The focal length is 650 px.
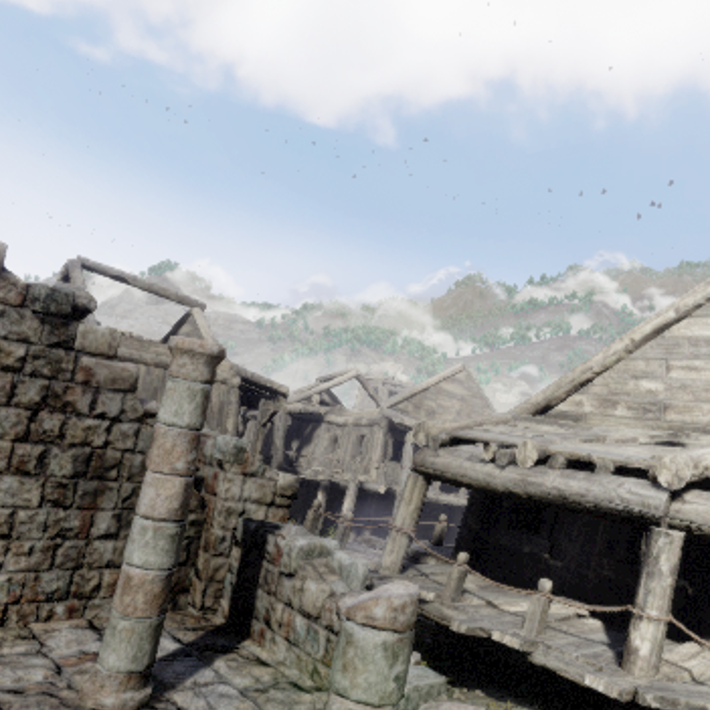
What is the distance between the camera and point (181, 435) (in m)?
6.98

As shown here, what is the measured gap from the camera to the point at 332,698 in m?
4.28

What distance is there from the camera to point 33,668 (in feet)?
23.9

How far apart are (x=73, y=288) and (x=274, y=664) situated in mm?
5695

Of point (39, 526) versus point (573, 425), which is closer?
point (39, 526)

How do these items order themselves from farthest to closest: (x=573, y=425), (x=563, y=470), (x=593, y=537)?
1. (x=573, y=425)
2. (x=593, y=537)
3. (x=563, y=470)

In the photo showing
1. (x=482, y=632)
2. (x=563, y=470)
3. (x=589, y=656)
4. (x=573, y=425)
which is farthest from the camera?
(x=573, y=425)

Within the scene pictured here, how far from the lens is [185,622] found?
948 cm

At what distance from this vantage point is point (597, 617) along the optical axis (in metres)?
9.76

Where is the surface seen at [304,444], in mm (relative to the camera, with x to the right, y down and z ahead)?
(-2451, 4646, 32365)

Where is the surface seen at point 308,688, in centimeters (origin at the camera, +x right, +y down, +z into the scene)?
(-58, 430, 792)

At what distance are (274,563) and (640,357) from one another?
7.08 m

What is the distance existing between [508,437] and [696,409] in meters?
3.04

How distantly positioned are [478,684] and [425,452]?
13.1 ft

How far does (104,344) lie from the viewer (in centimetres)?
904

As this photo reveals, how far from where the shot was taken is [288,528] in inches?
370

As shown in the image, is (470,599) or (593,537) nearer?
(470,599)

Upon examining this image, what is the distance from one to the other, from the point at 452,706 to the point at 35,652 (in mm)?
5018

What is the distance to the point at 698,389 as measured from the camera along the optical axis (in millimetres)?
10115

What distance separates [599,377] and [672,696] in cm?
616

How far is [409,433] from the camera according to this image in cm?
2592

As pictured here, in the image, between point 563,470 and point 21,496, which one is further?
point 563,470

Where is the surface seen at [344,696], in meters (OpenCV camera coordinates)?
(-0.06, 2.35, 4.21)
